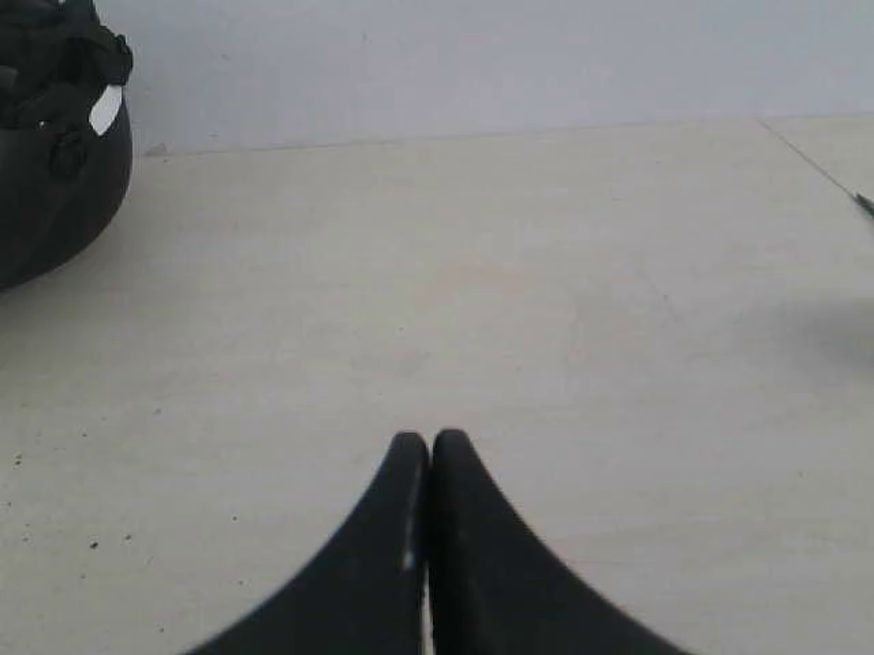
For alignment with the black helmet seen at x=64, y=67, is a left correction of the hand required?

Yes.

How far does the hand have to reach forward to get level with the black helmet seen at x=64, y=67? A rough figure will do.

0.34 meters.

